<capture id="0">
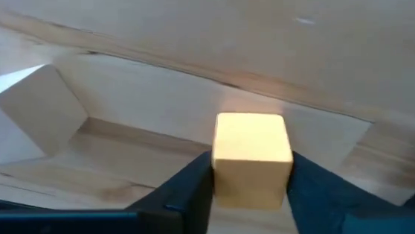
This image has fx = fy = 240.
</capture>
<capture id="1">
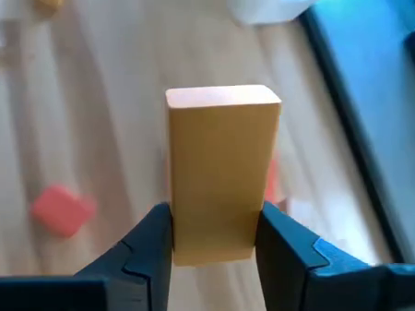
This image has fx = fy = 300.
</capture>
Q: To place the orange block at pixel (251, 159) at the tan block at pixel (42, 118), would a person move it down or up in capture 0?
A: Up
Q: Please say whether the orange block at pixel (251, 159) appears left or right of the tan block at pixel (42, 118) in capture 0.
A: Right
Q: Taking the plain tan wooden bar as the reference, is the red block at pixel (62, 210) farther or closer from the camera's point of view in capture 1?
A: Farther
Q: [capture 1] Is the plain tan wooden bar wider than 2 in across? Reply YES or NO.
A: NO
